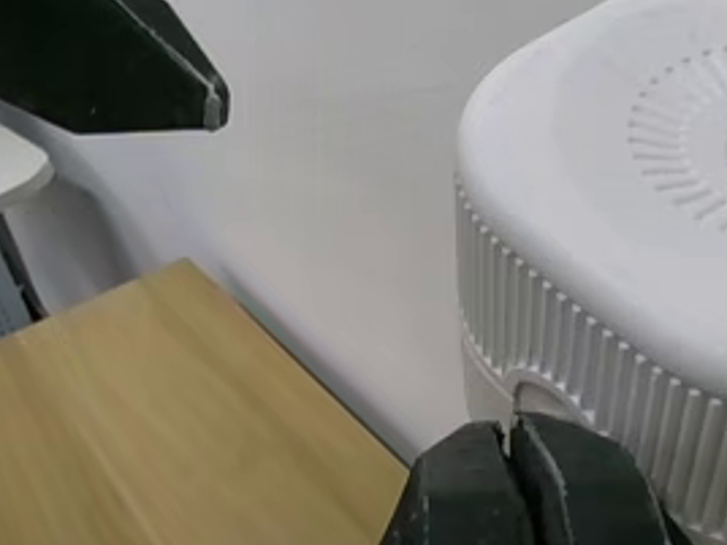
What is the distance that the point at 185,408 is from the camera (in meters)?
0.505

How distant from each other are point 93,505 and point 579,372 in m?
0.399

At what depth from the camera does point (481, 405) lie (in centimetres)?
11.2

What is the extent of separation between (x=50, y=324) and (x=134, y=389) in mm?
93

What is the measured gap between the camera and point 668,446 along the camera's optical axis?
0.088m

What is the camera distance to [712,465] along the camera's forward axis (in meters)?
0.086

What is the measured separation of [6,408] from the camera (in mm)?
529

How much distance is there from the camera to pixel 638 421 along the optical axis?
0.089 metres

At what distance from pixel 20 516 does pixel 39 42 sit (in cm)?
33.9

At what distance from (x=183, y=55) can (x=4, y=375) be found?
439mm

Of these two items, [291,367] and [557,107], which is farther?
[291,367]

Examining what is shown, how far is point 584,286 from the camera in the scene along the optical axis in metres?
0.089

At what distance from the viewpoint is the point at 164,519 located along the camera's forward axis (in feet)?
1.449

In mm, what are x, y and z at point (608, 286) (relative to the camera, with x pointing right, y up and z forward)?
(21, -1, 88)

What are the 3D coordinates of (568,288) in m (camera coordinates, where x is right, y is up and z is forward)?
(0.018, -0.002, 0.091)

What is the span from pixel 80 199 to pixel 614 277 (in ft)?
2.790

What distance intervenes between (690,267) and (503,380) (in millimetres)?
25

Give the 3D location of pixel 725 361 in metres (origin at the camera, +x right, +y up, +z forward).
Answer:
(0.029, -0.007, 0.081)

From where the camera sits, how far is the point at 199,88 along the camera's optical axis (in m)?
0.151
